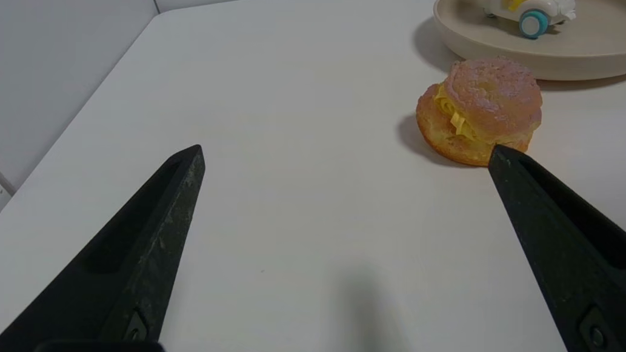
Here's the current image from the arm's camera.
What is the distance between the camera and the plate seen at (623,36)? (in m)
0.368 meters

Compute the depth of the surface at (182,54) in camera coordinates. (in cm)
48.0 centimeters

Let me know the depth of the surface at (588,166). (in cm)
26.9 centimeters

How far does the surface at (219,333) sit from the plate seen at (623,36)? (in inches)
17.4 inches

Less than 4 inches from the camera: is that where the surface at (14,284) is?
No

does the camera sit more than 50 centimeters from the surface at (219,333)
No

